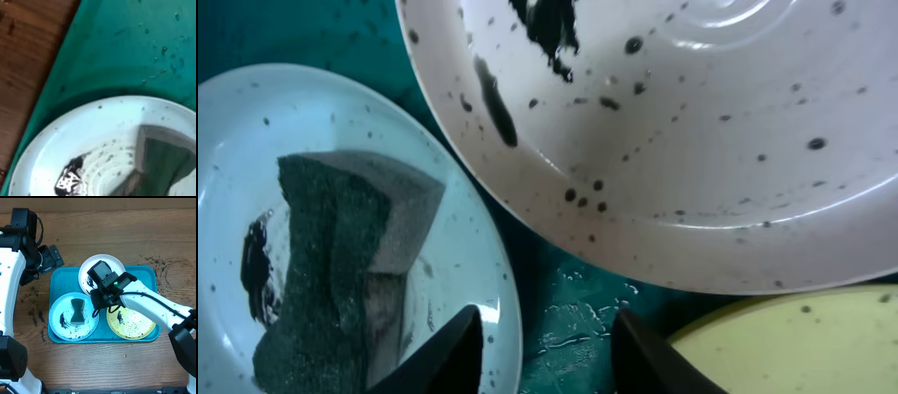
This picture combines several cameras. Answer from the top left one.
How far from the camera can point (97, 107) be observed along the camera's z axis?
28.1cm

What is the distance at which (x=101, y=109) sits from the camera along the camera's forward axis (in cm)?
28.3

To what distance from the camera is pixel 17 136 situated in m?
0.29

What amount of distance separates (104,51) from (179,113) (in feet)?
0.26

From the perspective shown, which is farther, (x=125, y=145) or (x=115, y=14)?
(x=125, y=145)

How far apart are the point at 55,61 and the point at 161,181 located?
0.12m

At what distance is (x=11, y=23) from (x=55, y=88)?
0.190 feet

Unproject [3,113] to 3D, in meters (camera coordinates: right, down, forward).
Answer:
(-0.072, 0.012, 0.284)

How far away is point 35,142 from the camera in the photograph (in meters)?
0.28

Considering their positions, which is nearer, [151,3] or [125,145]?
[151,3]

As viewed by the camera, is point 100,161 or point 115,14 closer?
point 115,14

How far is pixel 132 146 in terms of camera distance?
0.976 feet

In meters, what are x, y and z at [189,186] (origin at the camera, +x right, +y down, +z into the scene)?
(0.082, 0.079, 0.314)

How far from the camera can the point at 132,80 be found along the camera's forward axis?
27.9cm

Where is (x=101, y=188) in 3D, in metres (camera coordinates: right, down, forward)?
(0.004, 0.077, 0.310)

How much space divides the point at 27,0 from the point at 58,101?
80 millimetres

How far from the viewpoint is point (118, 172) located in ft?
1.00

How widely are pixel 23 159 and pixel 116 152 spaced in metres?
0.07

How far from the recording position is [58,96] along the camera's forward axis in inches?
10.96

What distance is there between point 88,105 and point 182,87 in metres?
0.08

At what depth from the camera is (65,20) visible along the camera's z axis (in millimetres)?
262
